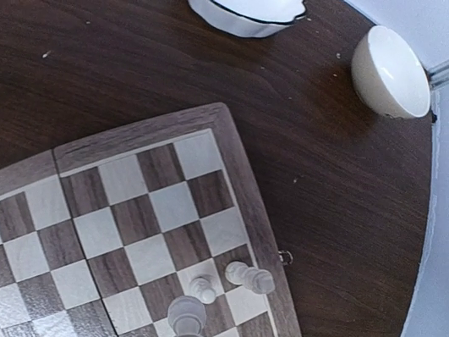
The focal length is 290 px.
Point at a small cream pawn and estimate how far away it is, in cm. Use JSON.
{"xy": [258, 279], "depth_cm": 16.9}
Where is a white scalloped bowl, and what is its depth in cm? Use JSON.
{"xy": [244, 19], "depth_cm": 22.1}
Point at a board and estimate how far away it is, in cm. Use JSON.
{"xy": [60, 257], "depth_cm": 19.0}
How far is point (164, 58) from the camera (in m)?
0.245
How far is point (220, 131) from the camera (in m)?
0.223
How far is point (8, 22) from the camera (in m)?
0.216
